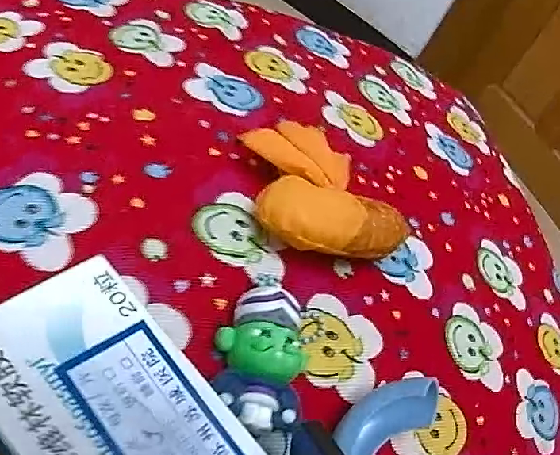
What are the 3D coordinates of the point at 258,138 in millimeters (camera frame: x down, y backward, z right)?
(-34, -187, -7)

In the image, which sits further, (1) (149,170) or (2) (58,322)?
(1) (149,170)

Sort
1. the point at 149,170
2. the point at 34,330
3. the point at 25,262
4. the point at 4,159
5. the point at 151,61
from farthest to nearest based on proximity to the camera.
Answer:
the point at 151,61 > the point at 149,170 > the point at 4,159 > the point at 25,262 > the point at 34,330

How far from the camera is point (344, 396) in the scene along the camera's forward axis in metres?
0.152

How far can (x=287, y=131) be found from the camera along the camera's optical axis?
0.644 feet

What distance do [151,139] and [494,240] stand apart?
18.7 cm

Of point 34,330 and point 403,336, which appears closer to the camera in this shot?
point 34,330

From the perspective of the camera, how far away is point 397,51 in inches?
62.33

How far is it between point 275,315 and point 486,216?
0.579 ft

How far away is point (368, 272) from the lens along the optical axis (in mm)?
190

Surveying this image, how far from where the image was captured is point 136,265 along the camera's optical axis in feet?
0.488

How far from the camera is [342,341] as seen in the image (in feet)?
0.541

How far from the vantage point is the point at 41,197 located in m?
0.150

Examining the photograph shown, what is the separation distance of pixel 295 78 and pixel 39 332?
205mm

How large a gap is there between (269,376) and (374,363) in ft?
0.160

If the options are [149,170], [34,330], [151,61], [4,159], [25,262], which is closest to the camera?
[34,330]

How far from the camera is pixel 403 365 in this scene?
0.170 m

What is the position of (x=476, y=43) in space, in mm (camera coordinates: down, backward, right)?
(-654, -1556, 730)

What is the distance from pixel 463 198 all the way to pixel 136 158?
0.179 metres

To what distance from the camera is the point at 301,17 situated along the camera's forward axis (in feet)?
5.546

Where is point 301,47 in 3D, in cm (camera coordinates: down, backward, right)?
(-11.0, -28.9, 1.8)

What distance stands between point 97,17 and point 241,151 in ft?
0.380

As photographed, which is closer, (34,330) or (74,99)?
(34,330)
